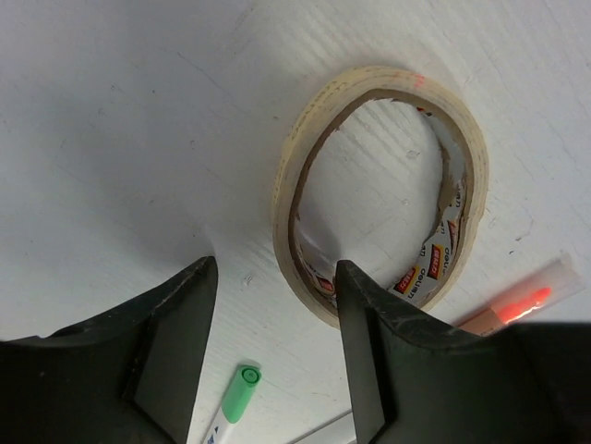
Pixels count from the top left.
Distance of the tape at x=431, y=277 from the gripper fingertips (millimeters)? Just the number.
65
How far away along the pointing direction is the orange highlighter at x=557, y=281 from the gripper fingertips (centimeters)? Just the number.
0.8
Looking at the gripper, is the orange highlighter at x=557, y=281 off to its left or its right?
right
